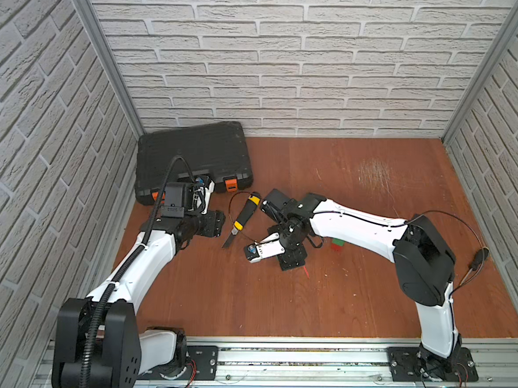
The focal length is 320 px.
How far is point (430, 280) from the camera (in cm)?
50.2
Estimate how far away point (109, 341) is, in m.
0.409
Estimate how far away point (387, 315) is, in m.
0.835
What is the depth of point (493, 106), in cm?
101.1
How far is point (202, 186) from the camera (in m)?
0.796
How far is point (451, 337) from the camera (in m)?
0.627
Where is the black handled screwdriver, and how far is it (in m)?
(483, 252), 0.910 m
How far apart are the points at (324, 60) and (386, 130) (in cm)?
41.1
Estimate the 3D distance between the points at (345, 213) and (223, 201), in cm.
54.2
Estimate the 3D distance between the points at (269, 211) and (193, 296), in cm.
34.0
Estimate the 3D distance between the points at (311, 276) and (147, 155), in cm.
66.3
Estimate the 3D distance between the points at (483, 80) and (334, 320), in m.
0.878
